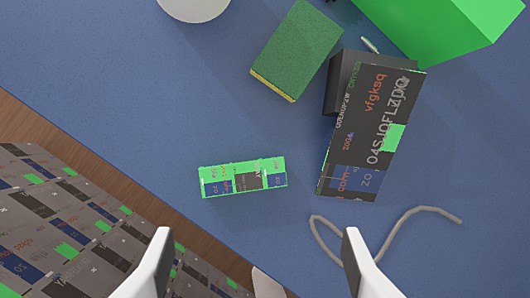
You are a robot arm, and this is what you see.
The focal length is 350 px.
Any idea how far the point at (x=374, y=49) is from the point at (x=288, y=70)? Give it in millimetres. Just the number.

113

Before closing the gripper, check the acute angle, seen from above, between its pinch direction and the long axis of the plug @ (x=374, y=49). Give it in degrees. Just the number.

41

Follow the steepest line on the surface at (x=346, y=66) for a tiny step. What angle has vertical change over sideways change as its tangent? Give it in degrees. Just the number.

0

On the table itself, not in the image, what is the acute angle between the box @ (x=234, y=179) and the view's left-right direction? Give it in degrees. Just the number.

8

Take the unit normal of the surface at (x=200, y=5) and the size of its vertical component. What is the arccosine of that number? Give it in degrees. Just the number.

90

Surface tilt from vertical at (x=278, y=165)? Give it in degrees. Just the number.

90

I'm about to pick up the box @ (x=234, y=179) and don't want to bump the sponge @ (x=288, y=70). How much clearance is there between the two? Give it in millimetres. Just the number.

63

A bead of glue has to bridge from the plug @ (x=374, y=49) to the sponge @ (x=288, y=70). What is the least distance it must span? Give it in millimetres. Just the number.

27

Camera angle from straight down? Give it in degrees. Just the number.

6

